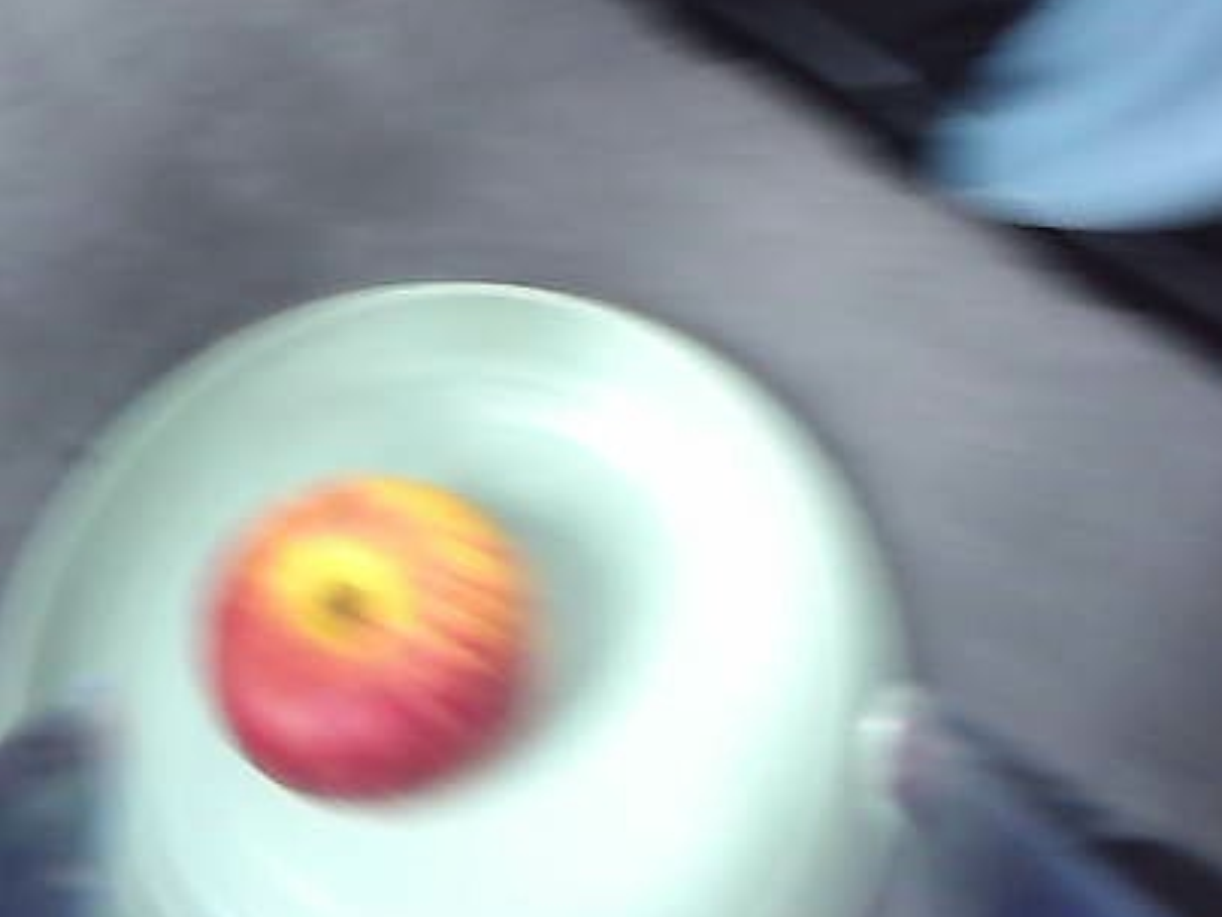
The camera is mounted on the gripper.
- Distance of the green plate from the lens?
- The depth is 0.305 m.
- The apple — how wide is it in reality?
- About 0.062 m, judging by the image.
